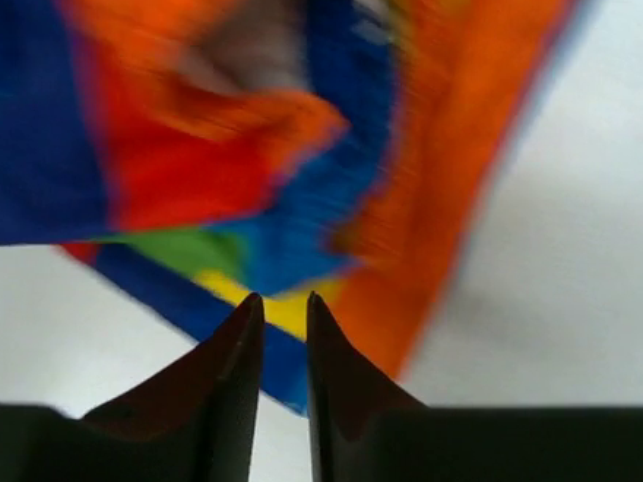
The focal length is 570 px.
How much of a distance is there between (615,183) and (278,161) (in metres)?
0.135

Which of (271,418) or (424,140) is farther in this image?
(271,418)

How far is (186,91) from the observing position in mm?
185

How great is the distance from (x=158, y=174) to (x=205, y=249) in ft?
0.144

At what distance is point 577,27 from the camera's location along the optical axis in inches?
8.62

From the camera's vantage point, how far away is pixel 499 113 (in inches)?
8.80

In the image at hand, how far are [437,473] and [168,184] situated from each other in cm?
20.9

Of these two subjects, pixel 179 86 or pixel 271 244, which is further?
pixel 271 244

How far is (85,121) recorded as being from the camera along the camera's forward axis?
237mm

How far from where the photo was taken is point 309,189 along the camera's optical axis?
0.215 metres

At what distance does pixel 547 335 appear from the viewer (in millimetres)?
258

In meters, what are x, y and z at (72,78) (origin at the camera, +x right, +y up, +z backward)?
(-0.105, 0.069, -0.238)

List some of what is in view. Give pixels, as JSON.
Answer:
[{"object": "blurred cloth", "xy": [203, 130]}]

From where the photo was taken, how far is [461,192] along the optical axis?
0.787 feet

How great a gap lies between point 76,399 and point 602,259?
1.089 ft

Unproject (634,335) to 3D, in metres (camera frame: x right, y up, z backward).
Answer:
(0.134, -0.040, -0.246)

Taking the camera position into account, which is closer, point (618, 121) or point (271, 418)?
point (618, 121)

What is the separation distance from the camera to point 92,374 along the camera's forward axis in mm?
368
